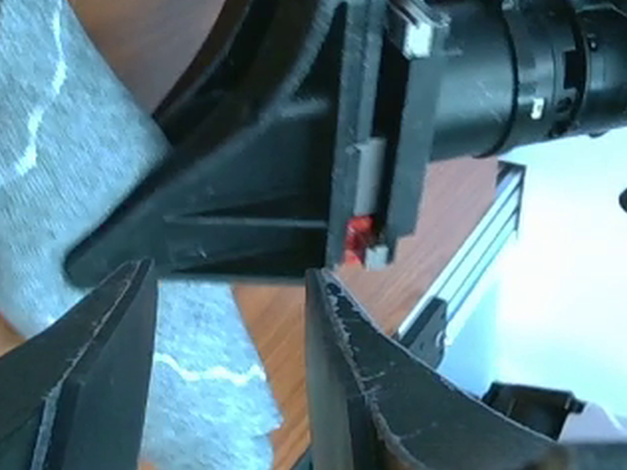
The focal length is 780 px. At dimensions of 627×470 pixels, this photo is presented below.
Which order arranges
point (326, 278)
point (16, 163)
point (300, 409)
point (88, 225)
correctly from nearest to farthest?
point (326, 278)
point (16, 163)
point (88, 225)
point (300, 409)

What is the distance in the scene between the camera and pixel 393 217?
232 mm

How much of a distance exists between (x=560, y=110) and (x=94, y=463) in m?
0.194

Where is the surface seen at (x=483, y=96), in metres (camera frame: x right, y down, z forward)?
(0.050, -0.041, 0.227)

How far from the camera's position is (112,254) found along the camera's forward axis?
0.224 meters

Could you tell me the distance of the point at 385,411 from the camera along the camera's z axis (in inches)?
3.23

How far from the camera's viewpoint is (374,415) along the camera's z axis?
8.0 centimetres

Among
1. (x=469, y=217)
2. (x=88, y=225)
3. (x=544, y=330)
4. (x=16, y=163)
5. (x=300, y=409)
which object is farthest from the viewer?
(x=544, y=330)

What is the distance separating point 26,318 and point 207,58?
0.096 meters

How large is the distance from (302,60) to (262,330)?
0.247 m

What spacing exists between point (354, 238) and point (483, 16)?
0.255ft

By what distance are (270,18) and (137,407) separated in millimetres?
137

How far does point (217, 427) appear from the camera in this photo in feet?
0.923

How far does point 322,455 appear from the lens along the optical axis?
0.326 ft

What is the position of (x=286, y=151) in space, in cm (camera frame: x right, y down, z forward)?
(-0.8, -2.3, 21.4)

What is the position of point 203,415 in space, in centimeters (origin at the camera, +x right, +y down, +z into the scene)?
(-3.8, 6.2, 27.4)

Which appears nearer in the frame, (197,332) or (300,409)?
(197,332)

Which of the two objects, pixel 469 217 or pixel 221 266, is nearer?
pixel 221 266

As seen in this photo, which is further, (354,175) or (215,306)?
(215,306)

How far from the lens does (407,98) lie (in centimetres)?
20.3

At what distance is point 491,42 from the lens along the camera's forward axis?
0.744 feet

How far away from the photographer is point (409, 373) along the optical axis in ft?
0.309
